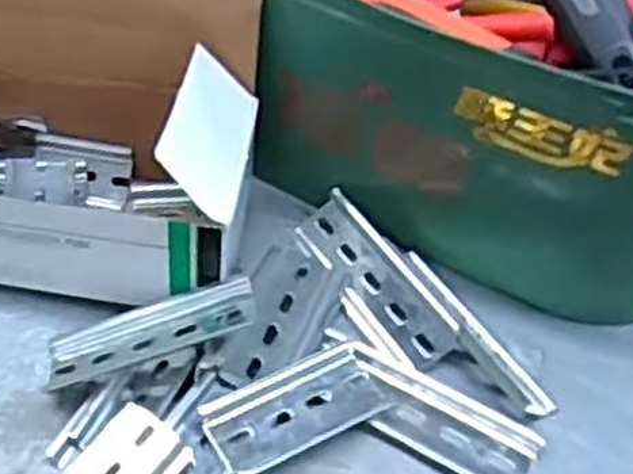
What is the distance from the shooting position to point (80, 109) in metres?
0.484

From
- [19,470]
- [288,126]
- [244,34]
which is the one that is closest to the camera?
[19,470]

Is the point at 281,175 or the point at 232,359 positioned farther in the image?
the point at 281,175

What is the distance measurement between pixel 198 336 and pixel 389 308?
9.9cm

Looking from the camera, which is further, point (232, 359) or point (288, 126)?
point (288, 126)

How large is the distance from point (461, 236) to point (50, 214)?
0.648 ft

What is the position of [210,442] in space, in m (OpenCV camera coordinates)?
(-0.047, 0.088, 0.413)

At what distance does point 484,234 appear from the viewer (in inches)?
18.78

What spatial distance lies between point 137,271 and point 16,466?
0.332 ft

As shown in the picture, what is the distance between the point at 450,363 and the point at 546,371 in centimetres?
4.3

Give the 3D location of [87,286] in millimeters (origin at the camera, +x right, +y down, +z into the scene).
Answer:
(-110, 24, 449)

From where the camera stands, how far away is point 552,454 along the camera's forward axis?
0.441 meters

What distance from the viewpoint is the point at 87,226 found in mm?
419

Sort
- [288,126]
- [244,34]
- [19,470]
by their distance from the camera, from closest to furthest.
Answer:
[19,470] → [244,34] → [288,126]

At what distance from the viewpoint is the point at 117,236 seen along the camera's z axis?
41.7 cm

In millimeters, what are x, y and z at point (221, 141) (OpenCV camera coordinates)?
(-43, -42, 421)

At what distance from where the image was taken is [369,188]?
49.5 centimetres

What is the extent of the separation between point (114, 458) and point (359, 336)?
137mm

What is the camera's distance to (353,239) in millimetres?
494

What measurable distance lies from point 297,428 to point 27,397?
0.400 ft

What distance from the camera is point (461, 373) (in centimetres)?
46.0

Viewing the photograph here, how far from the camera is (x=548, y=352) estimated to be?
1.558 feet

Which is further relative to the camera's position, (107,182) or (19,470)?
(107,182)
